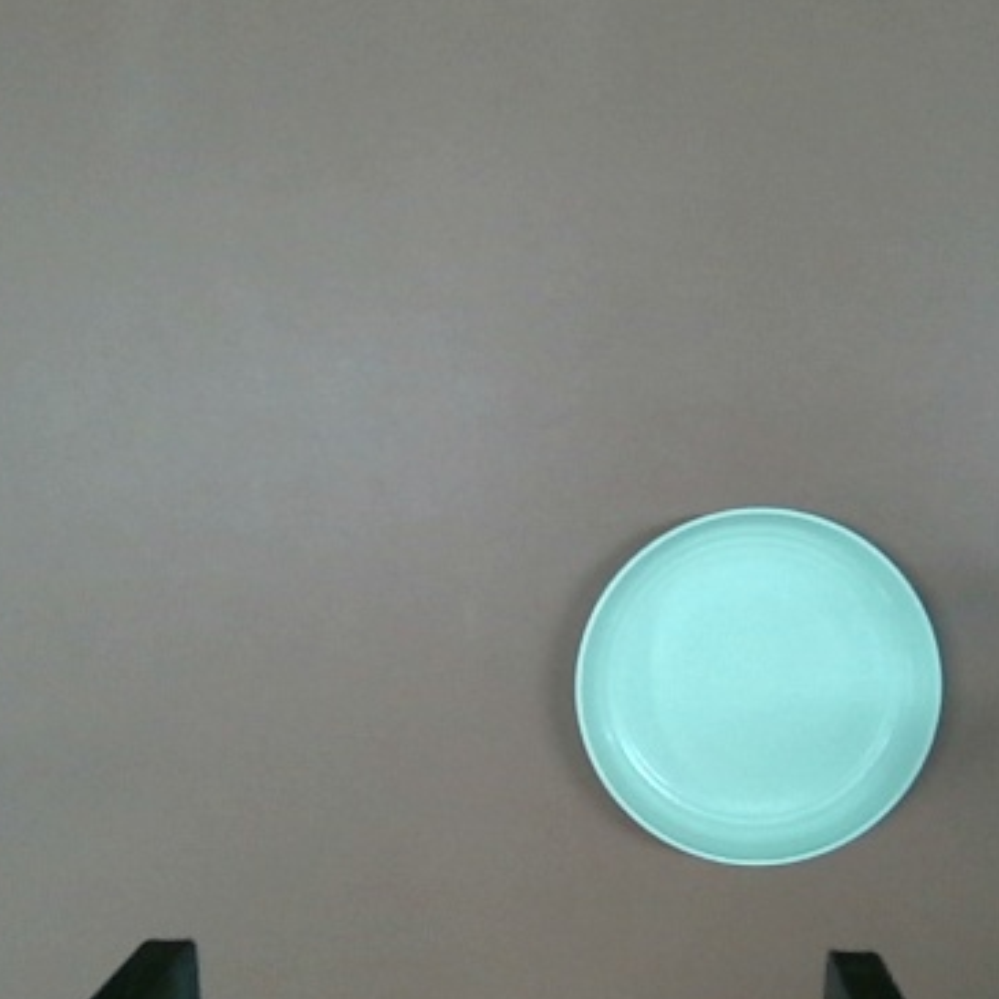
<question>Ignore everything else; how wide is the glossy pale green plate near (756, 658)?</question>
<answer>Just about 19.7 cm.</answer>
